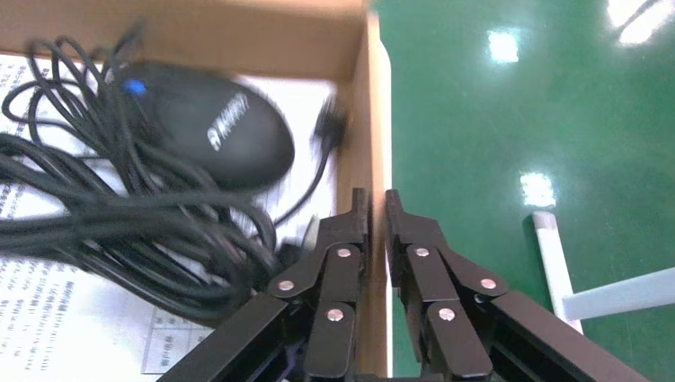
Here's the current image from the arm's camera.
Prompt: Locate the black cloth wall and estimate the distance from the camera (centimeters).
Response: Black cloth wall not found

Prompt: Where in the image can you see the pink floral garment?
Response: No pink floral garment visible

